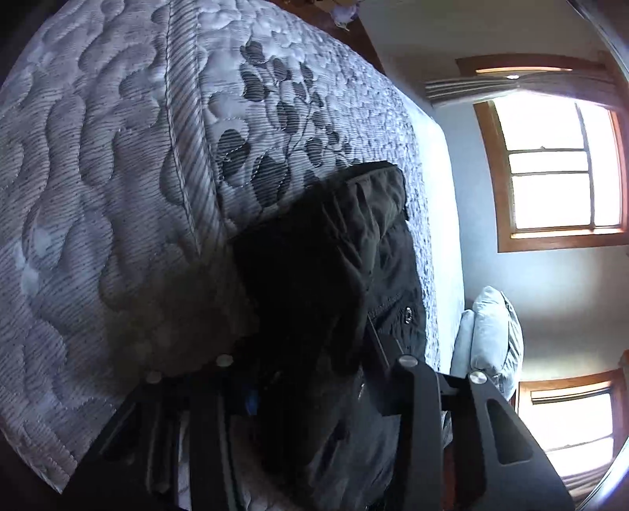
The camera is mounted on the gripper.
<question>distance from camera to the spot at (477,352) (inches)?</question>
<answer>39.8 in</answer>
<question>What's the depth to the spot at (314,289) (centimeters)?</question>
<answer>10.4 cm</answer>
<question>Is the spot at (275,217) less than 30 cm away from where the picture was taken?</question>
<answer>yes</answer>
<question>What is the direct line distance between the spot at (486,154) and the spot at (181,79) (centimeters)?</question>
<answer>207.9 cm</answer>
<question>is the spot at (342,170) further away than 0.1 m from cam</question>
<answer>yes</answer>
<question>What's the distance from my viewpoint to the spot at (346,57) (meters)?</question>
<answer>0.264 m</answer>
